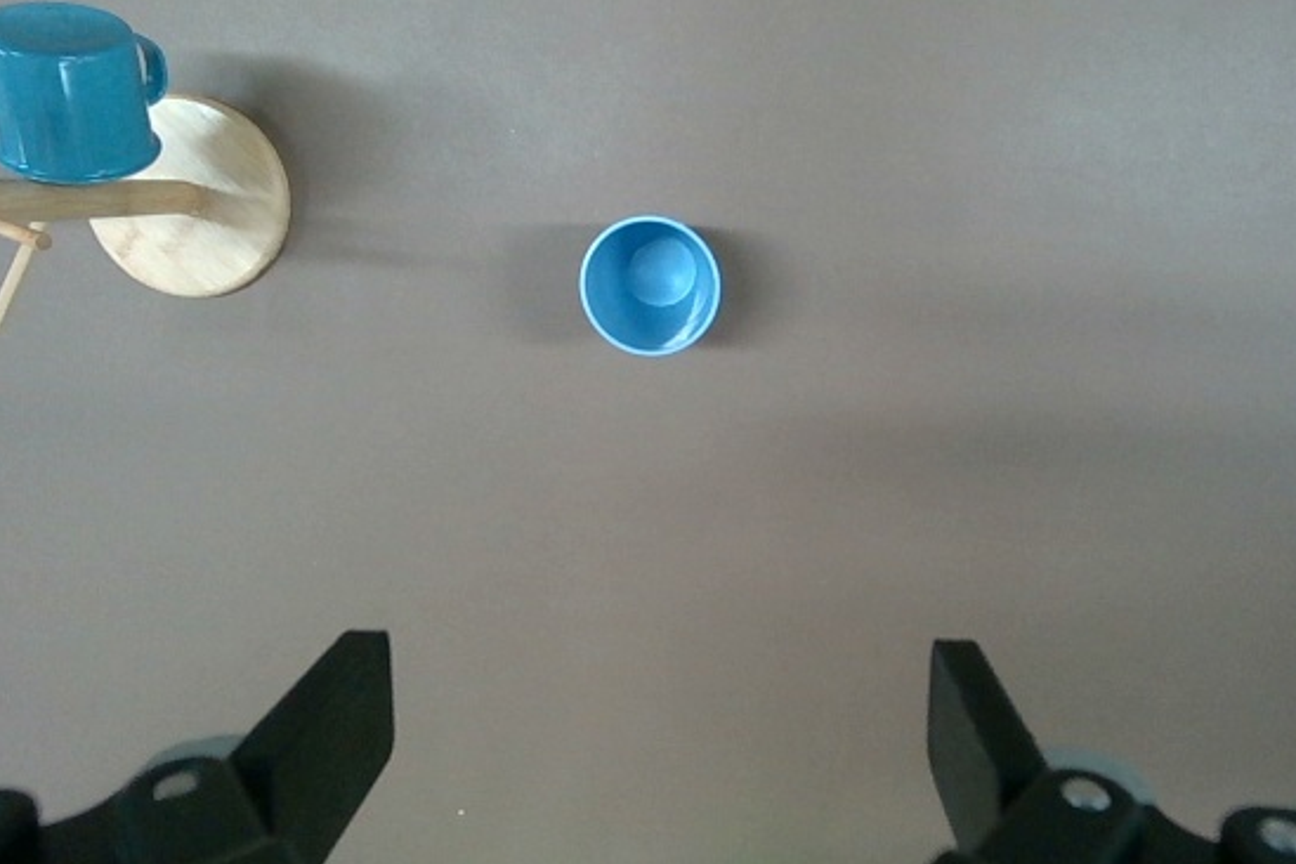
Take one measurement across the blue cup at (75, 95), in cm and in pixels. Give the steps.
True size: about 9.1 cm
Endpoints: (75, 5), (75, 182)
Apparent size = 182 - 5 = 177 px
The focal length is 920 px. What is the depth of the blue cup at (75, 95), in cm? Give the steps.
Depth = focal length * true size / apparent size = 920 * 9.1 / 177 = 47.3 cm
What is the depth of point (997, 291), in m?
0.618
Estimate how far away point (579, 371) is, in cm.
62.4
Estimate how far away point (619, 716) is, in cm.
67.0
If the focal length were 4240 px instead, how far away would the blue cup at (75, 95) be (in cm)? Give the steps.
Depth = focal length * true size / apparent size = 4240 * 9.1 / 177 = 218.0 cm
